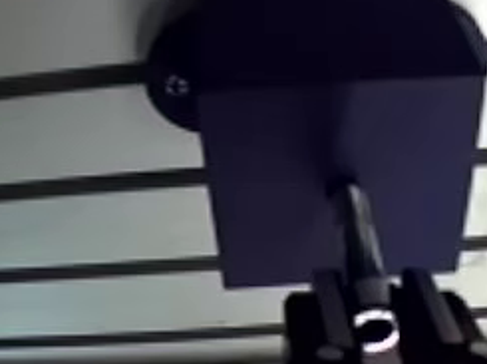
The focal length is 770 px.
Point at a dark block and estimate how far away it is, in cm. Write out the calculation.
Location: (340, 64)
Edge pixels: (202, 130), (479, 112)
Span in pixels = √((479 - 202)² + (130 - 112)²) = 278 px
Physical span ≈ 7.3 cm
Distance = focal length × physical span / span in pixels = 770 × 7.3 / 278 = 20.2 cm
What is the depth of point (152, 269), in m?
0.340
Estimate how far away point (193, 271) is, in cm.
33.9
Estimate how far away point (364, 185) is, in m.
0.209
